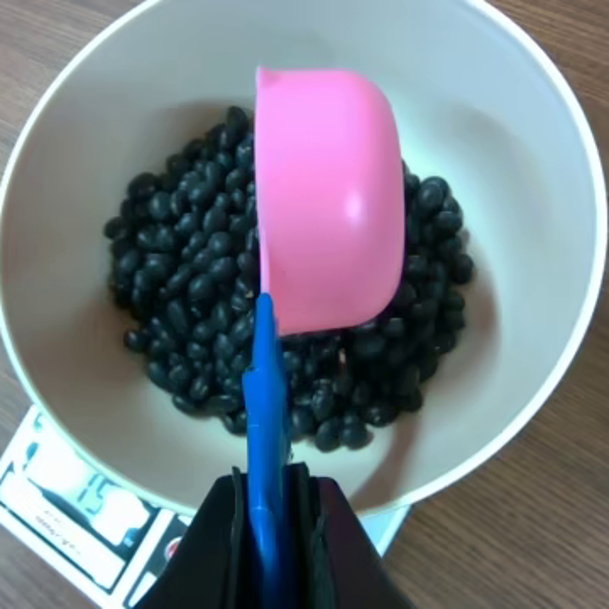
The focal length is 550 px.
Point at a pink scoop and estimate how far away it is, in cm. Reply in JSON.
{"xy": [329, 158], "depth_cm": 12.5}
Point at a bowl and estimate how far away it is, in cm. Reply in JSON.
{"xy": [494, 132], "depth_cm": 17.4}
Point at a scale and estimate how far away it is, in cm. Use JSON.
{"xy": [104, 535], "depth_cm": 21.7}
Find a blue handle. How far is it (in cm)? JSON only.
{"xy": [264, 386], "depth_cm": 9.1}
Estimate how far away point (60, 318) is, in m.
0.173
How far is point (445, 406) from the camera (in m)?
0.167
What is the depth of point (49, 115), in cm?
17.3
